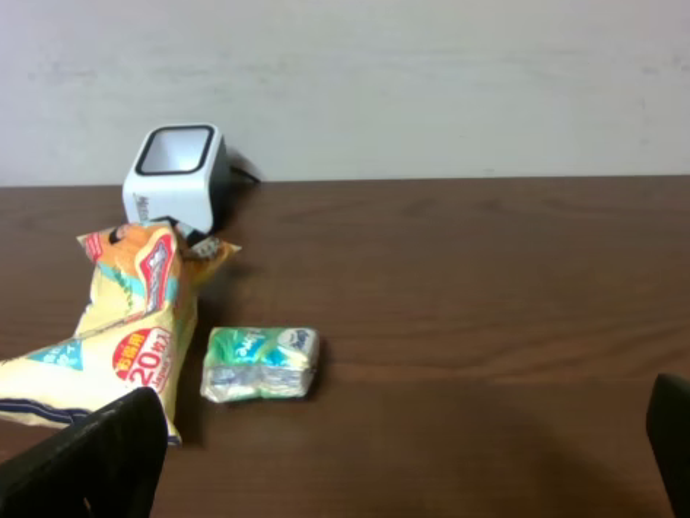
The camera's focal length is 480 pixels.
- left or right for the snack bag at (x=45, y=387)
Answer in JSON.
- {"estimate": "left"}
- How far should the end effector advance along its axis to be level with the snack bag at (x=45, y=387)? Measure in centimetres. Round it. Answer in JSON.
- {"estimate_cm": 13}
